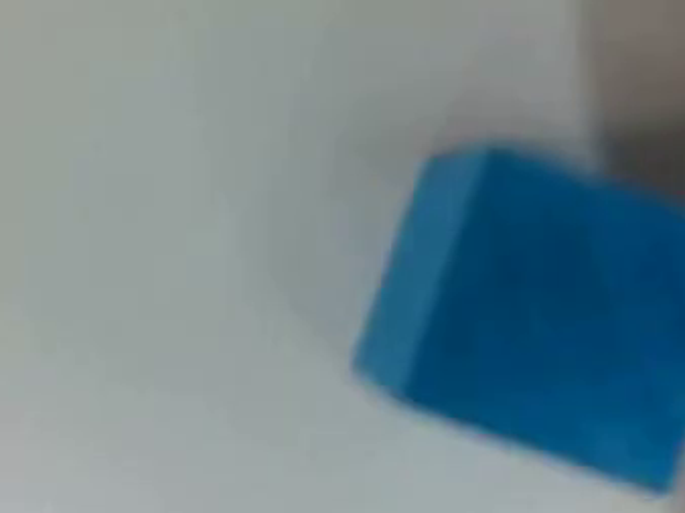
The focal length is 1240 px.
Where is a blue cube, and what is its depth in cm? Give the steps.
Pixel: (554, 311)
Endpoints: (509, 438), (601, 182)
Size in pixels = sqrt((601 - 509)^2 + (438 - 182)^2) = 272 px
Actual size ≈ 4.6 cm
Depth = focal length * actual size / size in pixels = 1240 * 4.6 / 272 = 21.0 cm
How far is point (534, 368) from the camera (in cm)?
21.1
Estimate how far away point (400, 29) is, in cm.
25.4
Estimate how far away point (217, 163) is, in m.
0.253
